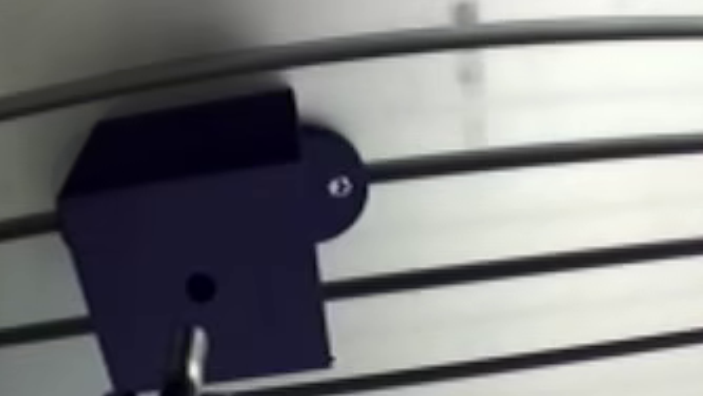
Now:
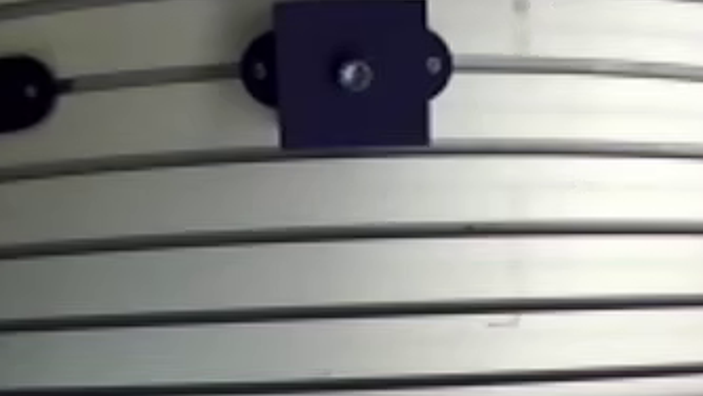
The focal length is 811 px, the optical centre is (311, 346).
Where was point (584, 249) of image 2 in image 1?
[564, 378]
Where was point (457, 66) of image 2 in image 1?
[379, 174]
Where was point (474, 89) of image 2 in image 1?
[407, 201]
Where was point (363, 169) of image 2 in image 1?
hidden
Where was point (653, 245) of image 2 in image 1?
[656, 360]
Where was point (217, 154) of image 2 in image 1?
[61, 319]
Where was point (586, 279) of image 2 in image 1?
out of view
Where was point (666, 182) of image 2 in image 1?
[677, 285]
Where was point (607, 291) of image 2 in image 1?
out of view
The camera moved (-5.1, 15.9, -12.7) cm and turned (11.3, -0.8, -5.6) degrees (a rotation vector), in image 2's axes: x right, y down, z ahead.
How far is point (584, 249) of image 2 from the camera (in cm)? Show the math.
In image 1: (564, 378)
Lens distortion: too large to triangulate
Depth ≈ 48.4 cm
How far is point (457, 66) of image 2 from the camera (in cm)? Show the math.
In image 1: (379, 174)
Lens distortion: too large to triangulate
Depth ≈ 44.6 cm
